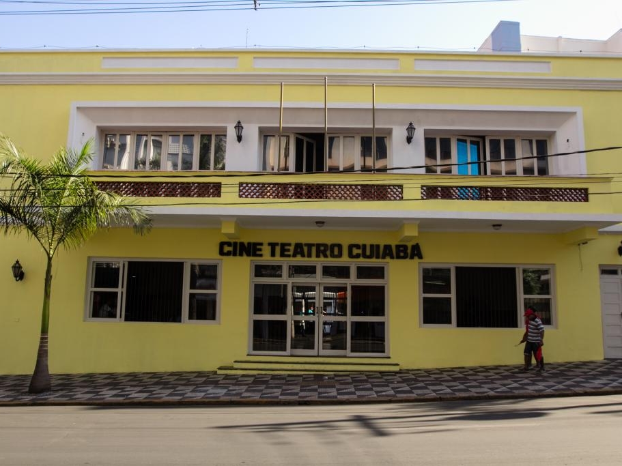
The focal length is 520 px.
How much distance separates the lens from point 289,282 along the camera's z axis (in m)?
13.3

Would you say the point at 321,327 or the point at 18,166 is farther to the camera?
the point at 321,327

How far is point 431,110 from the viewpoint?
45.0 ft

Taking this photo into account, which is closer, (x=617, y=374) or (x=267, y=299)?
(x=617, y=374)

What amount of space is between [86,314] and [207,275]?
3.19 meters

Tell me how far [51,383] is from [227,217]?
17.7ft

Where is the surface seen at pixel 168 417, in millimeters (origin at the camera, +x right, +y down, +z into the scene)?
(-2312, 3011, 8381)

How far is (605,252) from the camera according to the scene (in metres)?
13.3

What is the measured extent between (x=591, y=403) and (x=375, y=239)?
5.98m

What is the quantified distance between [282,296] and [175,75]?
21.5ft

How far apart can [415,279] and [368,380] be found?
2.97 m

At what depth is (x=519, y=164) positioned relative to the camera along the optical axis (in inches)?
567

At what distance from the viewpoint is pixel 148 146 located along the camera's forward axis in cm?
1455

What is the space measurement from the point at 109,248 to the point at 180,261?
6.09 feet

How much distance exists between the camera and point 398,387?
1068cm

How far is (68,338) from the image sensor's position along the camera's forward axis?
42.4 ft

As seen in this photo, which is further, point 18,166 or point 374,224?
point 374,224

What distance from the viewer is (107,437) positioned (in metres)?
6.99

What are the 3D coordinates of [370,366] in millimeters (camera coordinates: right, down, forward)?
(1446, 3244, 12603)

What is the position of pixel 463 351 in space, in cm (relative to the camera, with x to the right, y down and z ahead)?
(379, 293, 1286)

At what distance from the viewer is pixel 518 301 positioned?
13241mm
